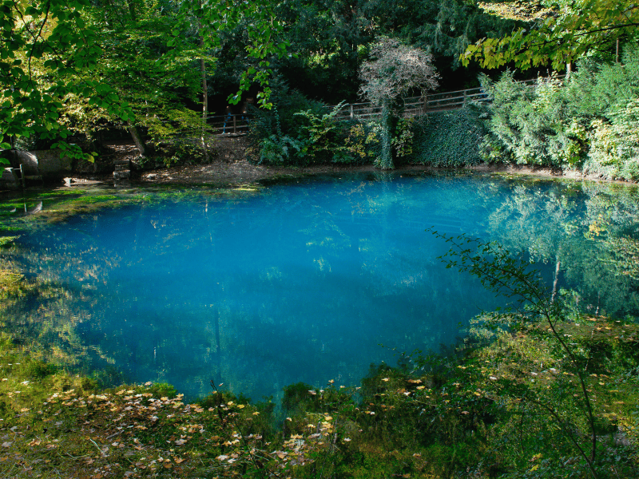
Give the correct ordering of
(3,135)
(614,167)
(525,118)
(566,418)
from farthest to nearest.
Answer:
(525,118) → (614,167) → (566,418) → (3,135)

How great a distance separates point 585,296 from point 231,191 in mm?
12877

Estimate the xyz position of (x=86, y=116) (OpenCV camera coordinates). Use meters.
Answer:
(-9.19, -4.87, 16.61)

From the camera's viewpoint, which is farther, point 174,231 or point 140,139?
point 140,139

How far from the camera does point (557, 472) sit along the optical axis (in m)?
2.41

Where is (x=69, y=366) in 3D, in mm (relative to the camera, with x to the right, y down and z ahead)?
(-2841, 1441, 4789)

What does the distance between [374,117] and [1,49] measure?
19792 millimetres

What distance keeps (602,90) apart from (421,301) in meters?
12.7

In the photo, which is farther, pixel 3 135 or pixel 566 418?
pixel 566 418

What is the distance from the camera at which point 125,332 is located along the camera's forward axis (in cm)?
574

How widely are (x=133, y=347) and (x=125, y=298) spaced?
1.85 m

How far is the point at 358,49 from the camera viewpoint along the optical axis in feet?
87.3

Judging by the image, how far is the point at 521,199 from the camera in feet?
43.7

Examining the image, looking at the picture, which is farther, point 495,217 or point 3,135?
point 495,217

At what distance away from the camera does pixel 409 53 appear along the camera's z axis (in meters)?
18.8

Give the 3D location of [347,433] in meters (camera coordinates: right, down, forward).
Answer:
(0.23, 1.61, 3.48)

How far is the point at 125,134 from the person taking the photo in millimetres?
23406

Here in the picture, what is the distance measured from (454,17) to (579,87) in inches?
458

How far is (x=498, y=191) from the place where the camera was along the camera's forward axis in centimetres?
1468

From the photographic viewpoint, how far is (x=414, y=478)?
9.59 feet

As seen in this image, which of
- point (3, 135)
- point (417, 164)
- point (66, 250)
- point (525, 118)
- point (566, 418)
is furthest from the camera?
point (417, 164)

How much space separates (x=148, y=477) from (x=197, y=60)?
21541 millimetres

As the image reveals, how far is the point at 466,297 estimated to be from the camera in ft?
21.5
